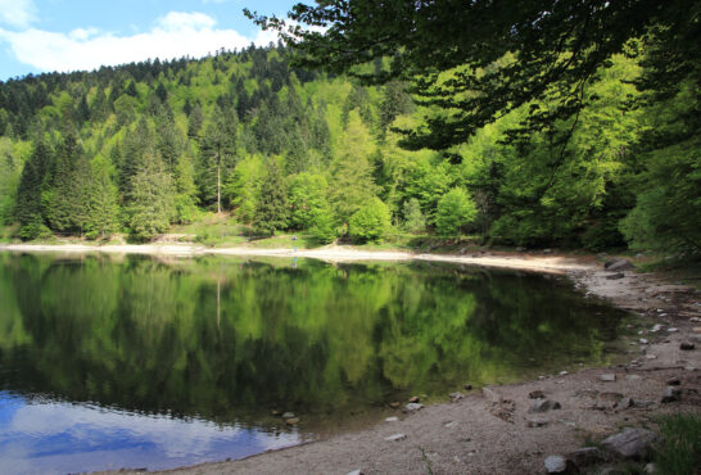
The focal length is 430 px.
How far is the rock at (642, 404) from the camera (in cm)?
630.9
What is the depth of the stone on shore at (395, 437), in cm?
666.6
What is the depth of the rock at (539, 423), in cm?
632.8
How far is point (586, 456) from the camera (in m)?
4.25
